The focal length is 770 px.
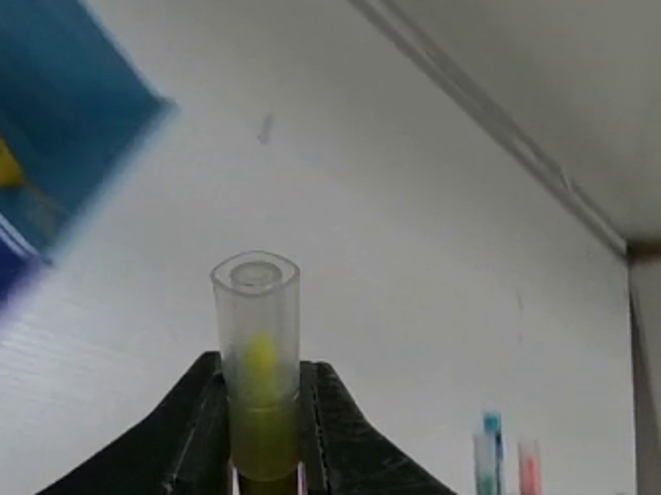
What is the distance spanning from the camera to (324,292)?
41.8 cm

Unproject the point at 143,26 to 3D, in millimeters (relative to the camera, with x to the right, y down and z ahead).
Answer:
(-84, -99, 348)

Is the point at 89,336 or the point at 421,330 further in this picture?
the point at 421,330

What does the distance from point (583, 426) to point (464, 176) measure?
0.264 metres

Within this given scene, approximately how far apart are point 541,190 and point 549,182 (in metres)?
0.023

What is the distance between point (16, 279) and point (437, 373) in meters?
0.342

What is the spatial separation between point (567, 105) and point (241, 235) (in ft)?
1.259

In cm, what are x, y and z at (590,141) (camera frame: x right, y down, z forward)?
(23.1, -9.4, 70.2)

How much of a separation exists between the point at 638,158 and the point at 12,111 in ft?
1.949

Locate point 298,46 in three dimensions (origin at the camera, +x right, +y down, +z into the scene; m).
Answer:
(-0.018, -0.112, 0.439)

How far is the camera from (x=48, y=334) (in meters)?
0.284

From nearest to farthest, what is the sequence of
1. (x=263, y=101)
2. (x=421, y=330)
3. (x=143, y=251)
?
(x=143, y=251)
(x=263, y=101)
(x=421, y=330)

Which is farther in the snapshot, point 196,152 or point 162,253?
point 196,152

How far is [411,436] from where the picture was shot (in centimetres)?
46.2

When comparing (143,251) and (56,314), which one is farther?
(143,251)

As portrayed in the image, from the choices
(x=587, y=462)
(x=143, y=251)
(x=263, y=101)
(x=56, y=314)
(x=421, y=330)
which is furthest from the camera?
(x=587, y=462)

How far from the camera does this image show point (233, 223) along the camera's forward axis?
373 millimetres

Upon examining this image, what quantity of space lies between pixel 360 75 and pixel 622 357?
46.7 centimetres

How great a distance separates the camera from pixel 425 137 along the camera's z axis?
53.7 cm

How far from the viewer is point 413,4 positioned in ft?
1.825

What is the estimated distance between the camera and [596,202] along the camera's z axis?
0.802 metres

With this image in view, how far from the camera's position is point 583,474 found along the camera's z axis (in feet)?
2.171

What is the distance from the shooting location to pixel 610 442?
725mm
